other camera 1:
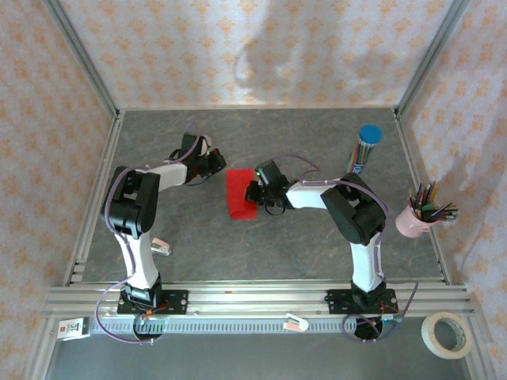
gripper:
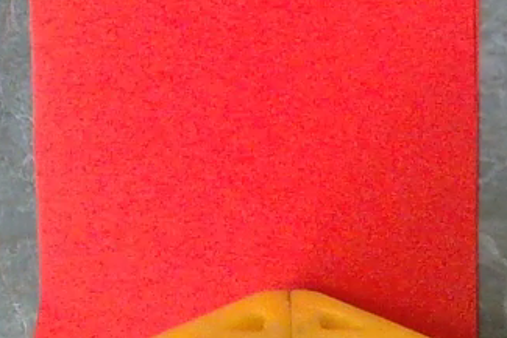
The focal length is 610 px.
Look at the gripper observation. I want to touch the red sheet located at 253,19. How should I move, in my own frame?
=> The fingertips need to go 0.6 cm left, 4.6 cm up and 0.7 cm forward.
